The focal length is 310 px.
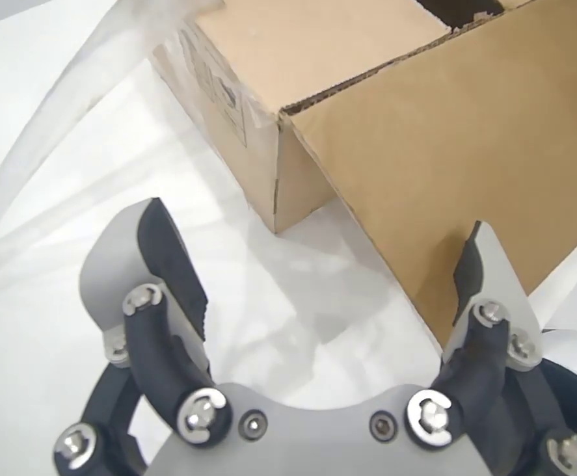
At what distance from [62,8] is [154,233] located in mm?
410

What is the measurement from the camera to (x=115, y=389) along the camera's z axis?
8.8 centimetres

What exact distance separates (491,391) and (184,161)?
28.7cm

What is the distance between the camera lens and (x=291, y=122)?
122 millimetres

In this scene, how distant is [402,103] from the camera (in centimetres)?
13.2

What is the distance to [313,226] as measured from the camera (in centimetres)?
28.2

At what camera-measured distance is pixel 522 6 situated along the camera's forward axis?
160mm

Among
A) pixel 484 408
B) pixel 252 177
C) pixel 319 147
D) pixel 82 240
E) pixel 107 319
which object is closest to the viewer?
pixel 484 408

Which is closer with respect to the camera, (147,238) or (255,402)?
(255,402)

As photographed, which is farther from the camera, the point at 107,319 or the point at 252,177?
the point at 252,177

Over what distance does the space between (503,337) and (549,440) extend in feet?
0.075

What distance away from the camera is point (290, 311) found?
0.857 ft

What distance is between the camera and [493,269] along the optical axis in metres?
0.094

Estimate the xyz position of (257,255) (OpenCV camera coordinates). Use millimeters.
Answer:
(-26, 14, 272)

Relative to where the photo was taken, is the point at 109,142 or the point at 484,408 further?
the point at 109,142

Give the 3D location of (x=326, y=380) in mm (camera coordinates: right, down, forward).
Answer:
(30, 110, 248)

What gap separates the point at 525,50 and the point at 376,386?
0.252m

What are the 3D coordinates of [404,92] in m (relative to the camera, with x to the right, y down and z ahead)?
(0.053, -0.067, 0.133)

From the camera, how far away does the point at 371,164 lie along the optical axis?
4.96 inches

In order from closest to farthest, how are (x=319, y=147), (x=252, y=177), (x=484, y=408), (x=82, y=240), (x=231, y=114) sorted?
(x=484, y=408) → (x=319, y=147) → (x=231, y=114) → (x=252, y=177) → (x=82, y=240)

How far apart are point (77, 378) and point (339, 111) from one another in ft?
0.850

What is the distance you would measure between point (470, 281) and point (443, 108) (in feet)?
0.280

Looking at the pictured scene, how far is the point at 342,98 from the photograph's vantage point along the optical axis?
0.126 m
